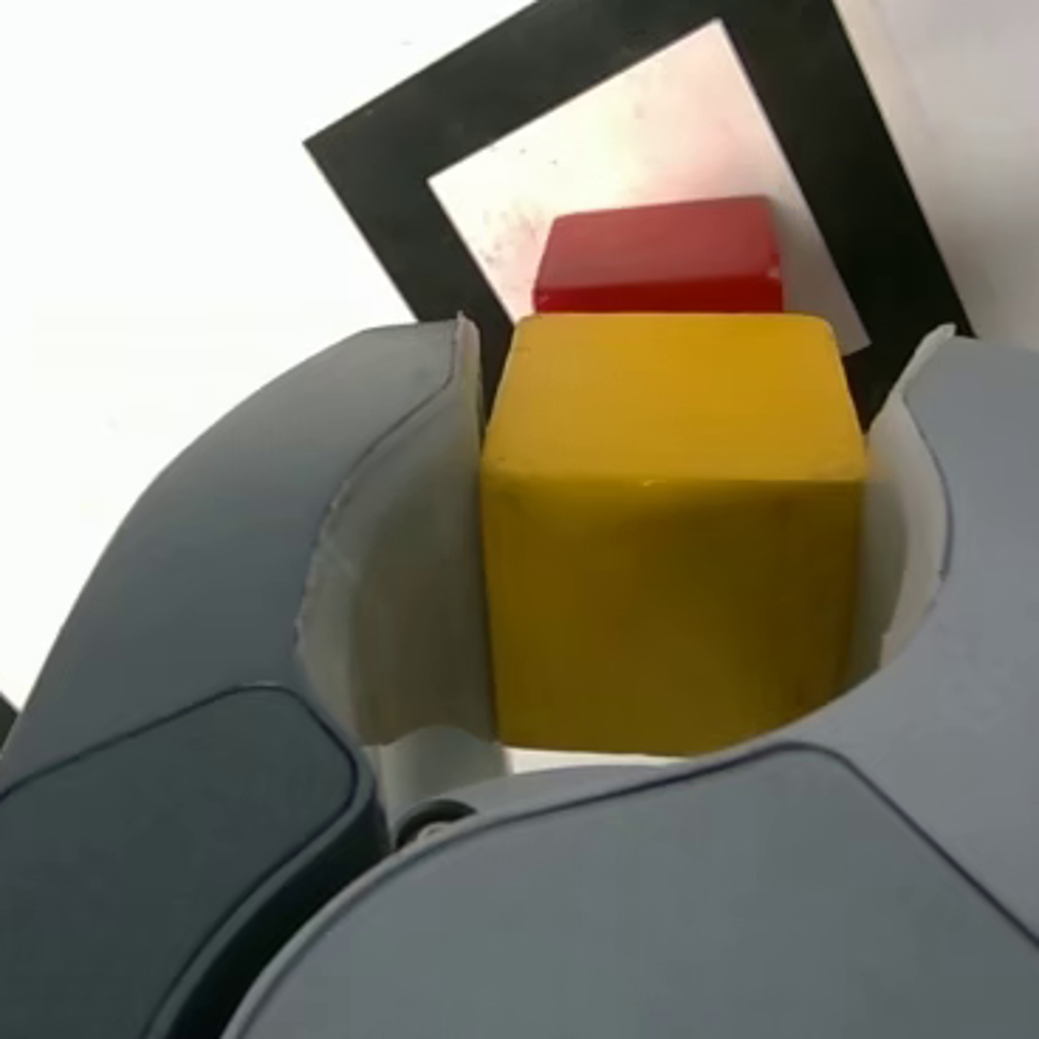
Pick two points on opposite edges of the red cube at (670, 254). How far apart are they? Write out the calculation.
Real size ≈ 4.1 cm
Endpoints: (543, 254), (780, 254)
Size in the image = 780 - 543 = 237 px
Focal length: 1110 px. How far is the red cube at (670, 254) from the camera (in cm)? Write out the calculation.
Distance from the camera = focal length · real size / size in the image = 1110 · 4.1 / 237 = 19.2 cm
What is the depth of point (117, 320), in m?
0.242
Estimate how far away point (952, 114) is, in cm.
19.3
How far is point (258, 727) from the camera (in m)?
0.073
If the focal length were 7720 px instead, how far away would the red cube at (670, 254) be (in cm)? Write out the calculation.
Distance from the camera = focal length · real size / size in the image = 7720 · 4.1 / 237 = 133.6 cm
